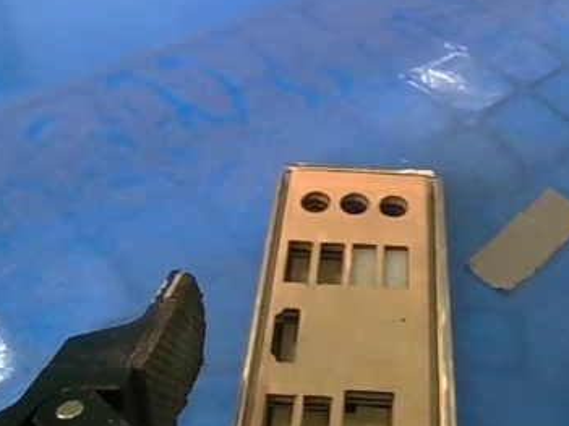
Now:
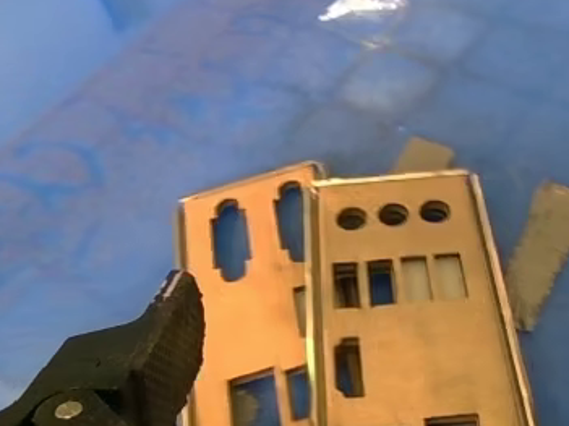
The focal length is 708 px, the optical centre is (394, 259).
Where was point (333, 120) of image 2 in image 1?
[476, 144]
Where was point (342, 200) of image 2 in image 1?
moved
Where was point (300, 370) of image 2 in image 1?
moved
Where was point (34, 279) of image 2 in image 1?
[166, 190]
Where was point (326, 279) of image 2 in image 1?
moved
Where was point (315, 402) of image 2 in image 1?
moved
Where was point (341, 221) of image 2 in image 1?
moved
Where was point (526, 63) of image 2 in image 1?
out of view
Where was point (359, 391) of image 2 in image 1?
moved
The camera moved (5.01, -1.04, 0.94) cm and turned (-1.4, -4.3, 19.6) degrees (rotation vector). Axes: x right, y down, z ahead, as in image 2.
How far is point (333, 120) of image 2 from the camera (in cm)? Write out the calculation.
Match in image 1: (476, 144)
Lens distortion: small
With the camera's turn undone = (476, 144) rotated by (1.4, 4.3, -19.6) degrees = (483, 95)
Parallax in x = 483 - 333 = 150 px
Pixels from centre = 483 - 394 = 89 px
Depth = (focal length * move right - pixels from centre * move ahead) / parallax = (708 * 5.01 - 89 * 0.94) / 150 = (3547.08 - 83.66) / 150 = 3463.42 / 150 = 23.1 cm
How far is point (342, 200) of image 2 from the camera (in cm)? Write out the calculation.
Match in image 1: it moved, so can't triangulate
Depth ≈ 18.9 cm
